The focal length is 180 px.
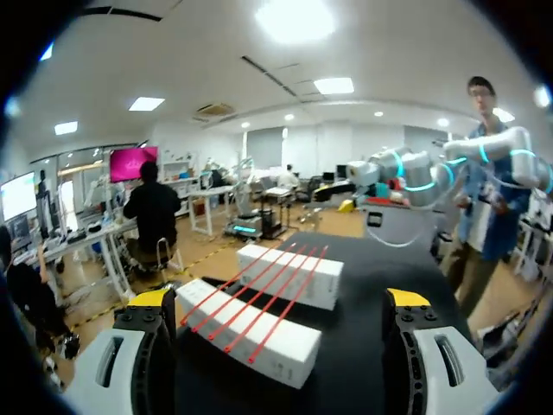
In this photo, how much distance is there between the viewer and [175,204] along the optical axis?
1.483 meters

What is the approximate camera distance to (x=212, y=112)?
376.4 centimetres

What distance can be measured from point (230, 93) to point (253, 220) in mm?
2465

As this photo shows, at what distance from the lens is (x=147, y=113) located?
2.769 meters

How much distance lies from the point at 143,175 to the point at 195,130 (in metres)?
4.125

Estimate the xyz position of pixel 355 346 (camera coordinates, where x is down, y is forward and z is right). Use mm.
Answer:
(270, 278, 153)

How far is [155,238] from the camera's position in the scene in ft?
4.113

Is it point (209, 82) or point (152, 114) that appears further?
point (152, 114)

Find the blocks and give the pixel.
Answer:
(259, 341)

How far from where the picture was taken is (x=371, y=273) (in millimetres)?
539

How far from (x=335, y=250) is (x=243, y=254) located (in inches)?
16.41

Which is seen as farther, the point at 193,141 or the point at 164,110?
the point at 193,141

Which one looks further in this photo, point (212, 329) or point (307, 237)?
point (307, 237)

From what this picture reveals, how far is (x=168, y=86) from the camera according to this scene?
6.708 feet

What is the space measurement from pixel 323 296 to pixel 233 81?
3232mm

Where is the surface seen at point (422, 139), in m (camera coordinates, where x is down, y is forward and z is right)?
(-1.997, 3.524, 3.839)

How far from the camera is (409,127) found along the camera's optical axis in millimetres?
3632

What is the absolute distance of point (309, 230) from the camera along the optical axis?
3283mm
